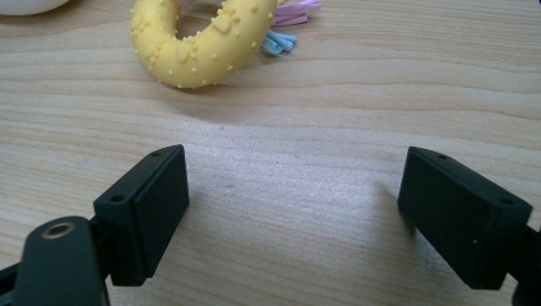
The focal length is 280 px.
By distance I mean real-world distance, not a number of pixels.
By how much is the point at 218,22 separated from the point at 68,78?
0.275 feet

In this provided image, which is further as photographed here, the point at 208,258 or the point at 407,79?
the point at 407,79

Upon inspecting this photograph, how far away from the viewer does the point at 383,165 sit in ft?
0.355

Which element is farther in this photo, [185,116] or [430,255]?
[185,116]

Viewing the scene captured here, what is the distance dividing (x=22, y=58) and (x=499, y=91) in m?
0.228

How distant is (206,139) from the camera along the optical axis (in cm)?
11.3

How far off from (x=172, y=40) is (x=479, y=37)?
0.496ft

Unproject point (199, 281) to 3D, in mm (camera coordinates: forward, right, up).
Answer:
(89, -23, -41)

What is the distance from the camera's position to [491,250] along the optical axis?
0.203ft

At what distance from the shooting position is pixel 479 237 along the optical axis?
0.063 metres

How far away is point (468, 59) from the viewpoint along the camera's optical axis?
0.442 ft

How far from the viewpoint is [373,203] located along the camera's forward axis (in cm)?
10.1

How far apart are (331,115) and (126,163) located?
8.6 cm

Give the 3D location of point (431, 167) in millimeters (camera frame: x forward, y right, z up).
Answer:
(76, 45, -4)

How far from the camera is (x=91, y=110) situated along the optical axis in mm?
121

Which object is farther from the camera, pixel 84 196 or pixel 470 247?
pixel 84 196

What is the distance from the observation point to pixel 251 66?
13.2 cm
